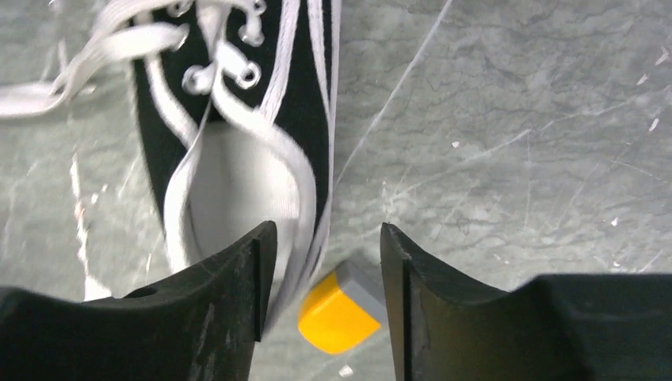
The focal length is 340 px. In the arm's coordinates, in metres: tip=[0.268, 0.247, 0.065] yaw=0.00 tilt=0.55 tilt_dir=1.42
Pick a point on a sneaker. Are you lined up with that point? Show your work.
Sneaker: at (234, 59)
Where the gripper would land: (324, 188)
Offset right in the image ~ -0.031 m
Offset up in the image ~ 0.070 m
Image right, in the arm's axes = (cos(yaw), sin(yaw)) = (cos(0.00), sin(0.00)) = (1.000, 0.000)
Image up, in the arm's axes = (-sin(yaw), cos(yaw)) = (0.000, 1.000)
Move = offset right * image right + offset up * image up = -0.031 * (1.000, 0.000) + 0.070 * (0.000, 1.000) = (-0.031, 0.070) m
Goal = tip + move = (0.268, 0.247) + (-0.031, 0.070) = (0.237, 0.317) m
Distance to move = sqrt((-0.031)**2 + 0.070**2) = 0.077 m
Lined up (within 0.02 m)? 0.077 >= 0.02, so no
